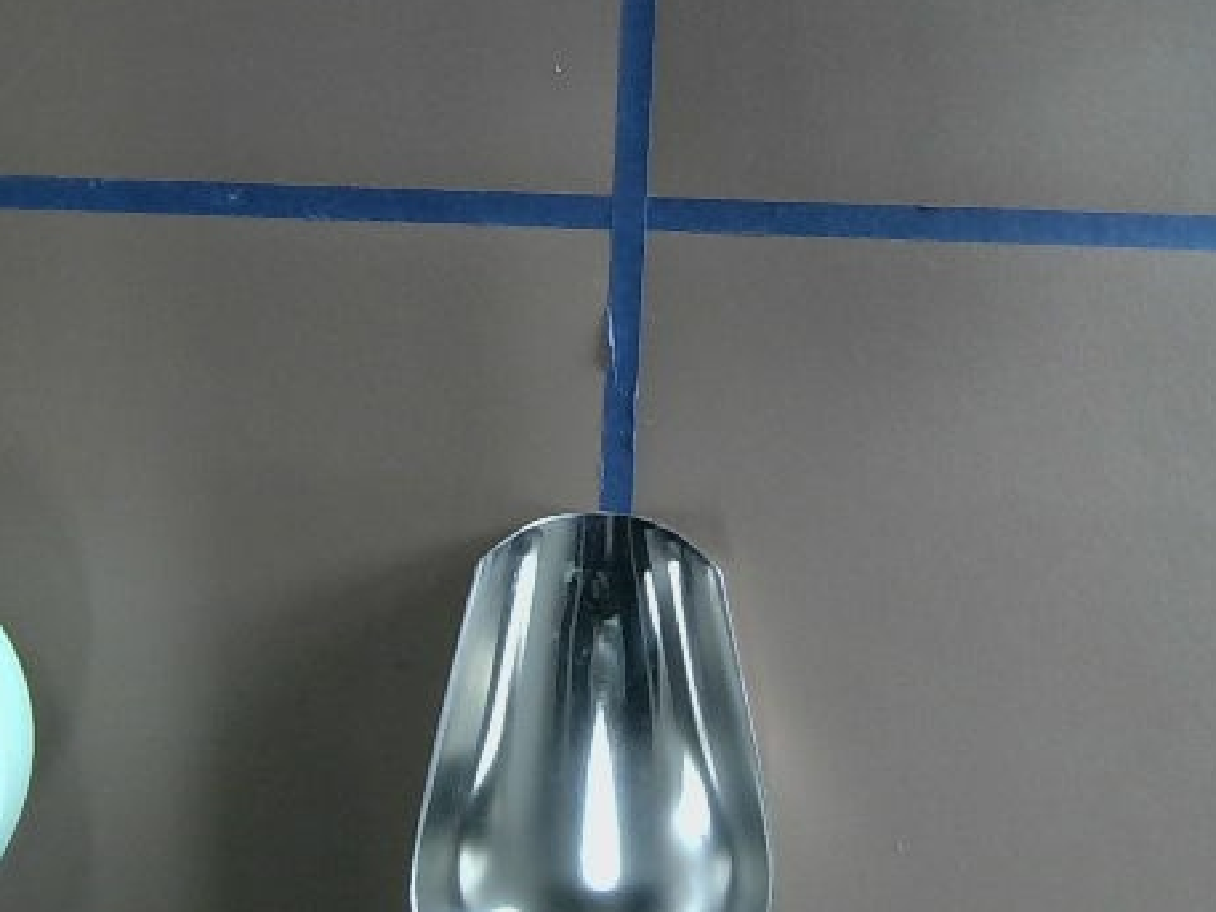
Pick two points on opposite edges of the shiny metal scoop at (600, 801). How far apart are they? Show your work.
Real span ≈ 9.5 cm
Opposite edges: (431, 771), (764, 830)
Apparent span = √((764 - 431)² + (830 - 771)²) = 338 px
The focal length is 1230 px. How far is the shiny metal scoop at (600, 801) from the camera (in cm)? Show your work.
Depth = focal length × real span / apparent span = 1230 × 9.5 / 338 = 34.6 cm
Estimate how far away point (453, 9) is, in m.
0.366
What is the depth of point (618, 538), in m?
0.360
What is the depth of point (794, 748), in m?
0.371
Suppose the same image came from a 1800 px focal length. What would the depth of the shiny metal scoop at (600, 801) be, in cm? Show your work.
Depth = focal length × real span / apparent span = 1800 × 9.5 / 338 = 50.6 cm
